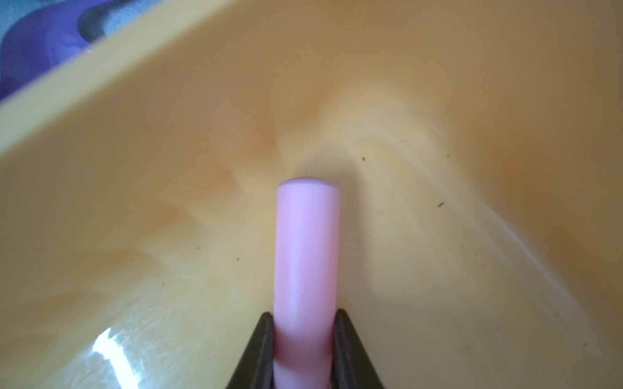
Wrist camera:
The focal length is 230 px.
Q: What's the 3D distance the spot at (364, 141) to the spot at (473, 295)?
A: 84 mm.
Q: Hey, which is nearer the camera, the spot at (63, 42) or the spot at (319, 337)?
A: The spot at (319, 337).
Q: How far is the spot at (316, 246) located from the spot at (74, 312)?
A: 105 mm.
Q: Depth of the spot at (364, 141) from the viewer?
A: 114 mm.
